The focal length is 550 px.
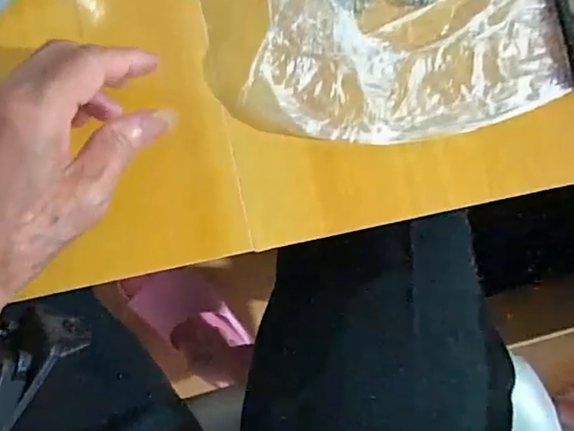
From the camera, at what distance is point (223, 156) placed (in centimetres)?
30.9

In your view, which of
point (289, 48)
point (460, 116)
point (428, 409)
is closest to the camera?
point (289, 48)

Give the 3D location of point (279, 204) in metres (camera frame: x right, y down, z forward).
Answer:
(-0.006, -0.006, 0.315)

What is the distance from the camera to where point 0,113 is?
0.198 metres

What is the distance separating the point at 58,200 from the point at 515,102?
0.251 metres

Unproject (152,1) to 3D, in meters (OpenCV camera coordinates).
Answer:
(-0.077, -0.122, 0.301)

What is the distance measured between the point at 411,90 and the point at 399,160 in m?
0.039

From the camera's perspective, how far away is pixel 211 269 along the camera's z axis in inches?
30.82

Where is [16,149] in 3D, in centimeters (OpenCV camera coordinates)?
(-10.7, -2.6, 20.1)

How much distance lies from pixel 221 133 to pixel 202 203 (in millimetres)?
41

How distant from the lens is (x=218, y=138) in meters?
0.308

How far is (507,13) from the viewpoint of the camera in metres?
0.323

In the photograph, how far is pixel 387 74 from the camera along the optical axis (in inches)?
12.41

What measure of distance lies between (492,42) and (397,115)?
0.065 metres

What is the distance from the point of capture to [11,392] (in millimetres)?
224

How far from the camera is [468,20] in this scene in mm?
322

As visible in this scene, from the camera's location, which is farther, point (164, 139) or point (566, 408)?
point (566, 408)

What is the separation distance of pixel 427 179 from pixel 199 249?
0.439 feet

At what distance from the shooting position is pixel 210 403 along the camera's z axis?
45.1cm

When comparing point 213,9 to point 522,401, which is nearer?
point 213,9

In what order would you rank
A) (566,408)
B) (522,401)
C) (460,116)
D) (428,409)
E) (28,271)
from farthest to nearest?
(566,408) → (522,401) → (428,409) → (460,116) → (28,271)

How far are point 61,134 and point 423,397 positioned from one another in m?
0.286
